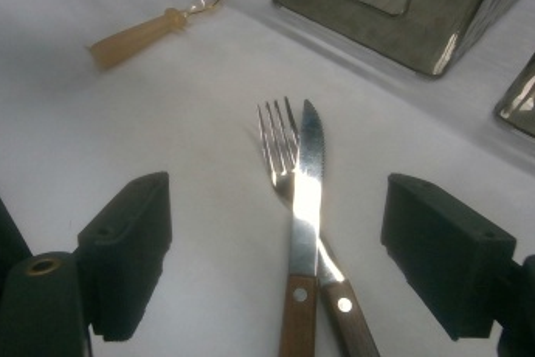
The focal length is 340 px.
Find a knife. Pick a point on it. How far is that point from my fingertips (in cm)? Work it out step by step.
Where the fingertips would meet: pixel (272, 190), depth: about 11.2 cm
Knife: pixel (300, 305), depth: about 14.3 cm
Forward = object depth - fingertip depth = 14.3 - 11.2 = 3.1 cm
Right of the fingertips: about 1.4 cm
Down from the fingertips: about 5.0 cm
Distance = sqrt(forward^2 + right^2 + down^2) = sqrt(3.1^2 + 1.4^2 + 5.0^2) = 6.0 cm
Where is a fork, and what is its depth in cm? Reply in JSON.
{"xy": [279, 135], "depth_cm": 20.6}
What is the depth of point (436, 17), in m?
0.187
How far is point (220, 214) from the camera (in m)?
0.182
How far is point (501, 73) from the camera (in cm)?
21.6
